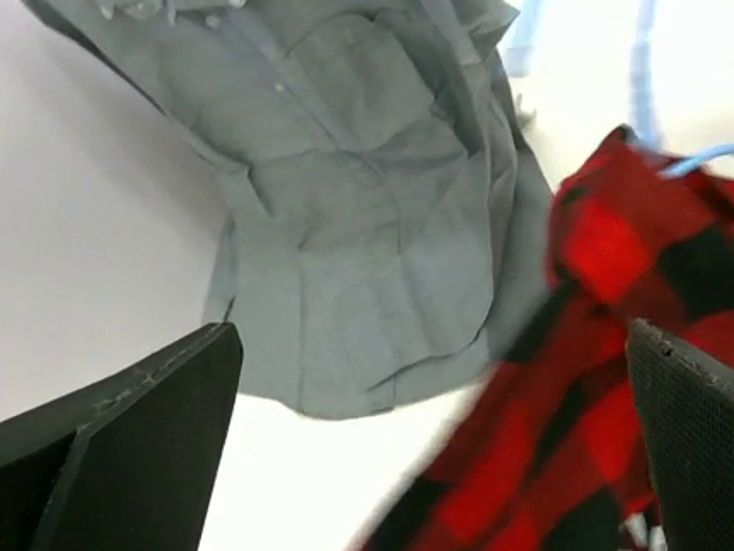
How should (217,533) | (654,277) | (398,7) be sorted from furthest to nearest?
(217,533), (398,7), (654,277)

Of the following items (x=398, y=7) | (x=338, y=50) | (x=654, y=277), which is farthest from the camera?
(x=338, y=50)

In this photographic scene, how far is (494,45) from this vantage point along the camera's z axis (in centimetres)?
55.5

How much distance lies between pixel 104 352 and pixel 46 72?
29.7 centimetres

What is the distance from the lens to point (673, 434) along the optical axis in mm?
116

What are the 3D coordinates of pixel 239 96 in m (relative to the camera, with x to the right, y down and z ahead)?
(-0.122, -0.174, 0.651)

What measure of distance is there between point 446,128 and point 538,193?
4.50 inches

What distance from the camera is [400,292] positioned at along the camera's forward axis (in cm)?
68.7

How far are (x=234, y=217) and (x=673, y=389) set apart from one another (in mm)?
740

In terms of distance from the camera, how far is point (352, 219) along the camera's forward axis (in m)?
0.76

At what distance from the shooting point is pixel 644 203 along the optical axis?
0.20 metres

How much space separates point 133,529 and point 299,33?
1.616 ft

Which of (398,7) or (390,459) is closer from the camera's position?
(398,7)

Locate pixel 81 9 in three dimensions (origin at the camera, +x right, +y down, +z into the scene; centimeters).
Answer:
(-24.4, -22.8, 58.0)

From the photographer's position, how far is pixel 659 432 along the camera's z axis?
0.12m

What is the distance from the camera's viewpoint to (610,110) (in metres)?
0.64

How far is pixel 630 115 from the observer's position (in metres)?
0.63

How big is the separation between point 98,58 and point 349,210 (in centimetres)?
29.3

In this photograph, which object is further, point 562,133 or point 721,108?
point 562,133

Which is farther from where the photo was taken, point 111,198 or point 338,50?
point 111,198

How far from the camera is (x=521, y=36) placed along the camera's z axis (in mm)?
737

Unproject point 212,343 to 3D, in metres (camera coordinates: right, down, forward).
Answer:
(-0.031, 0.014, 0.137)

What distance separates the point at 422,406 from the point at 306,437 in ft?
0.46
